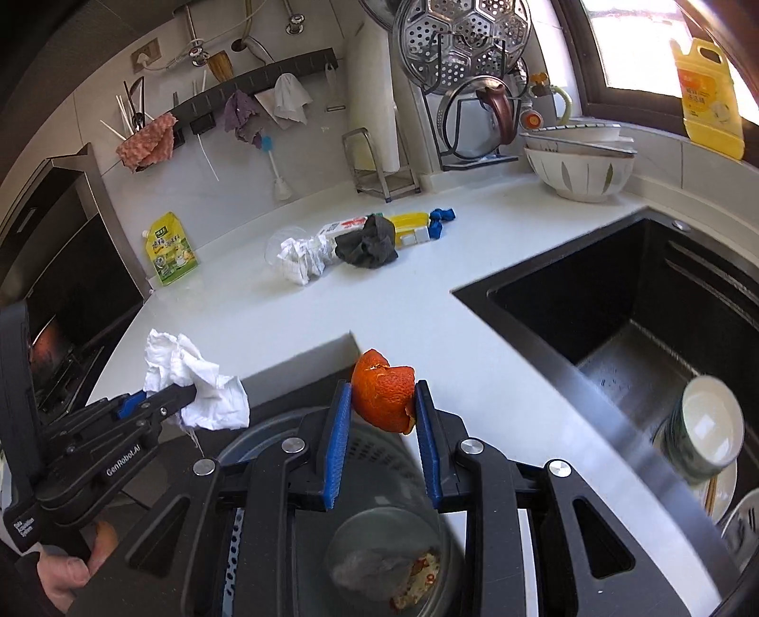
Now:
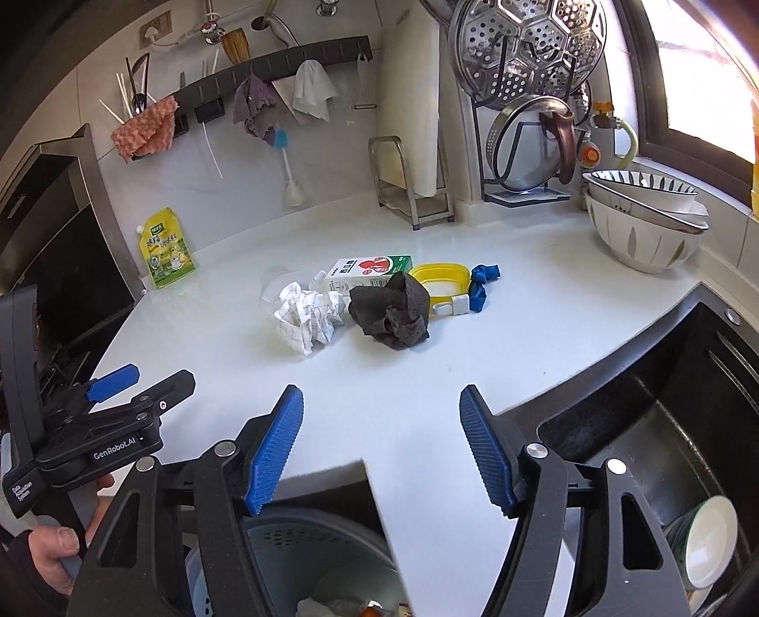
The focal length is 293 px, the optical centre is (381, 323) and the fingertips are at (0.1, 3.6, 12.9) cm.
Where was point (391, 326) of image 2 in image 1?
[367, 247]
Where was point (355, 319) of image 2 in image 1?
[341, 257]
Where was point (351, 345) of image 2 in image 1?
[338, 273]
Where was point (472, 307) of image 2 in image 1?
[431, 235]
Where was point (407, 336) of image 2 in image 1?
[379, 251]
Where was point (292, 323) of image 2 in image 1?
[292, 260]
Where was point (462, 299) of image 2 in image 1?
[422, 230]
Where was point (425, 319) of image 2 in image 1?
[392, 240]
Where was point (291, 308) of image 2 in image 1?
[290, 251]
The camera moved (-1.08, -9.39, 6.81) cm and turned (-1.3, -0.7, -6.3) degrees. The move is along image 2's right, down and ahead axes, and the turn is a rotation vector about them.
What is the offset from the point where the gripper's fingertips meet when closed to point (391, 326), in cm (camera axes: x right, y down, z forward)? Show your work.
In image 1: (367, 247)
Lens distortion: small
With the camera's turn undone = (367, 247) rotated by (1.3, 0.7, 6.3) degrees = (379, 239)
Disparity in y = 239 - 326 = -87 px
Pixels from centre = 239 - 323 = -84 px
Depth = (focal length * move down - pixels from centre * move ahead) / disparity = (293 * (-9.39) - (-84) * 6.81) / (-87) = (-2751.27 - (-572.04)) / (-87) = -2179.23 / (-87) = 25.0 cm
Right of the camera = (x - centre x) * depth / focal length = (391 - 381) * 25.0 / 293 = 0.9 cm
Down from the camera = (y - centre y) * depth / focal length = (326 - 323) * 25.0 / 293 = 0.3 cm
Offset = (right, down, depth) - fingertips = (0.9, 0.3, 25.0) - (0.1, 3.6, 12.9) = (0.8, -3.3, 12.1) cm
Would closing now pinch that exact spot? no
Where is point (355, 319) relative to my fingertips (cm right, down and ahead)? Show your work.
In image 1: (341, 257)
Lens distortion: small
With the camera's turn undone = (341, 257) rotated by (1.3, 0.7, 6.3) degrees = (352, 246)
Disparity in y = 246 - 319 = -73 px
Pixels from centre = 246 - 323 = -77 px
Depth = (focal length * move down - pixels from centre * move ahead) / disparity = (293 * (-9.39) - (-77) * 6.81) / (-73) = (-2751.27 - (-524.37)) / (-73) = -2226.9 / (-73) = 30.5 cm
Right of the camera = (x - centre x) * depth / focal length = (355 - 381) * 30.5 / 293 = -2.7 cm
Down from the camera = (y - centre y) * depth / focal length = (319 - 323) * 30.5 / 293 = -0.4 cm
Offset = (right, down, depth) - fingertips = (-2.7, -0.4, 30.5) - (0.1, 3.6, 12.9) = (-2.8, -4.0, 17.6) cm
Would closing now pinch that exact spot? no
